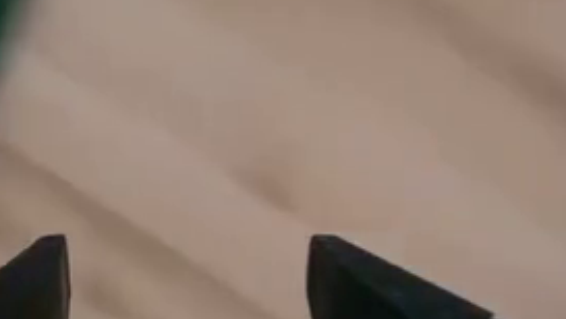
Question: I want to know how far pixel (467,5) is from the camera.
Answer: 225 mm.

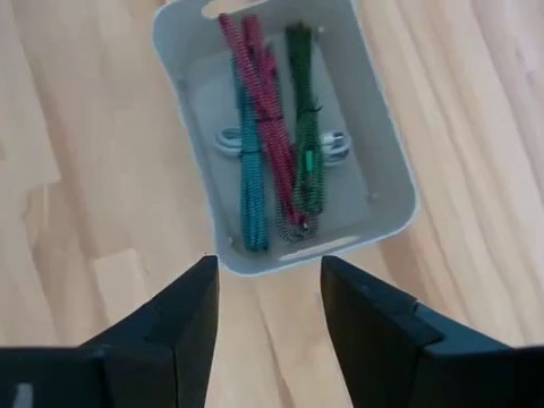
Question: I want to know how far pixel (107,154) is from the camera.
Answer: 321 mm.

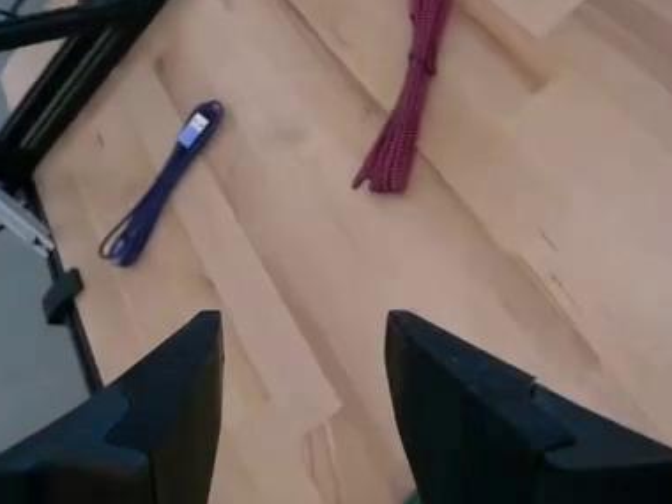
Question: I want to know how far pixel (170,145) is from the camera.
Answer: 501 mm.

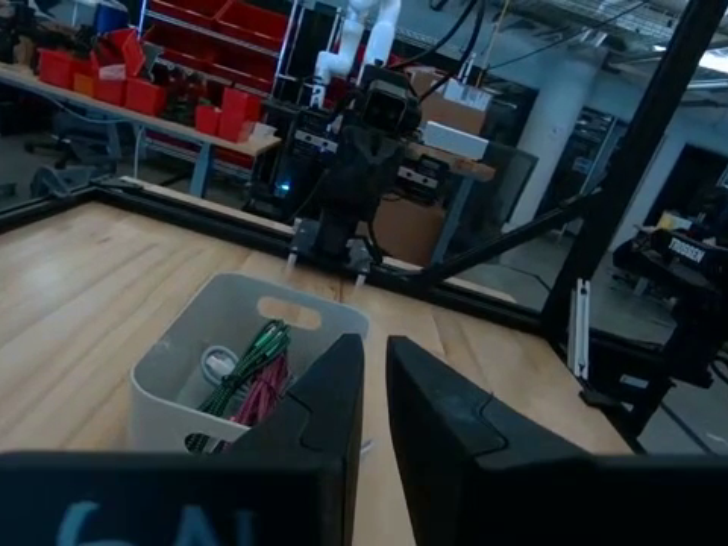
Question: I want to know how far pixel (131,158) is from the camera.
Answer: 3180 mm.

